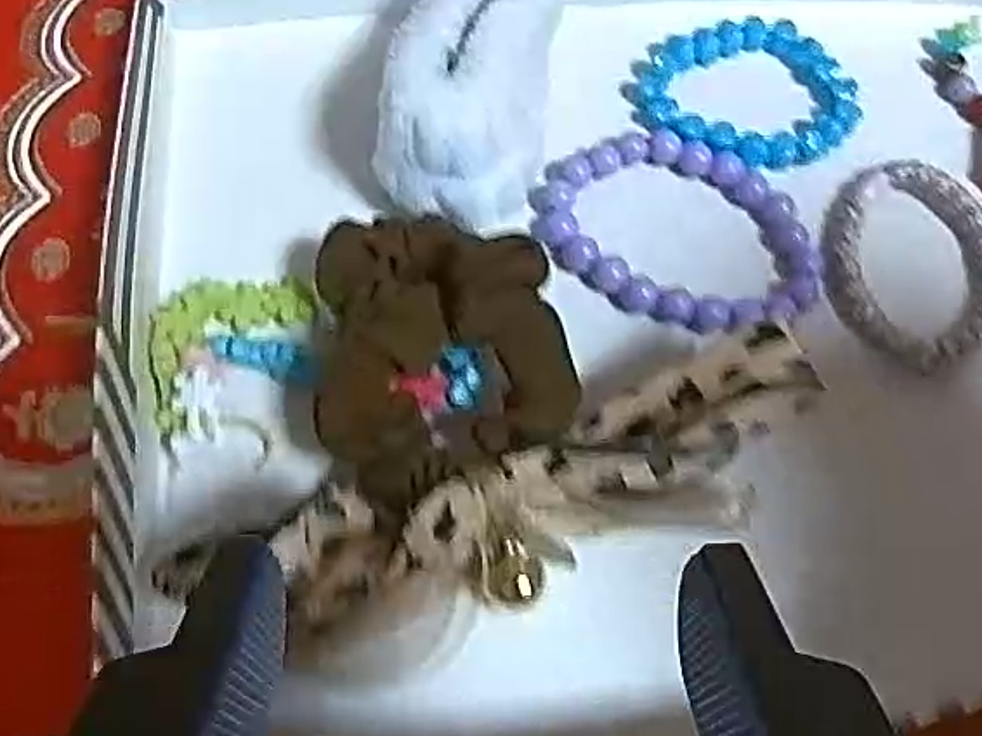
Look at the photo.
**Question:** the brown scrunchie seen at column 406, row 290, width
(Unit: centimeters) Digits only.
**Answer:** 5.4

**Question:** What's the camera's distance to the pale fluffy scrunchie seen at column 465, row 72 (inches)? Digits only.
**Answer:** 9.5

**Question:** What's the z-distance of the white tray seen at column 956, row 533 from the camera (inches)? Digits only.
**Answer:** 9.4

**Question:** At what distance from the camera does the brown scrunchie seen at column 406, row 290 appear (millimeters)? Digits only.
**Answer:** 237

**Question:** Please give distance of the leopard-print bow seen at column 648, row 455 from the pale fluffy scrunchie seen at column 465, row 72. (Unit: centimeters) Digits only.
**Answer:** 9.6

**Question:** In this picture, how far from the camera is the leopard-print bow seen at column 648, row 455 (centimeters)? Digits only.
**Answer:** 22.5

